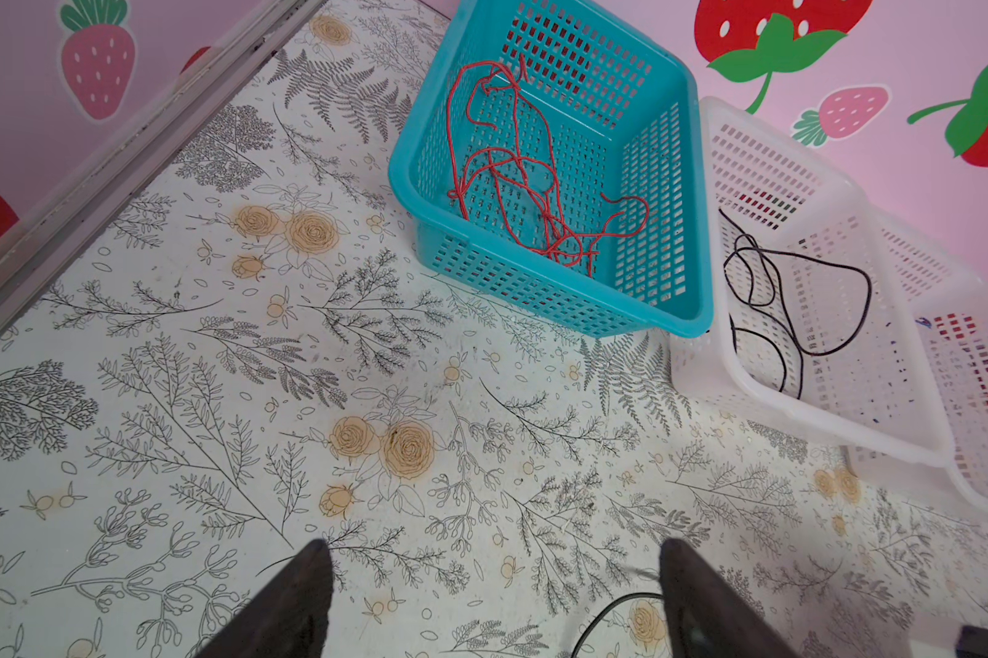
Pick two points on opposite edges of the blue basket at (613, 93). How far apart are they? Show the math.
Actual size ≈ 26.2 cm
Opposite edges: (421, 88), (706, 212)
Size in pixels = √((706 - 421)² + (212 - 88)²) = 311 px
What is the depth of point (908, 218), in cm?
59.9
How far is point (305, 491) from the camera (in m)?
0.269
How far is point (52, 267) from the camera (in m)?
0.275
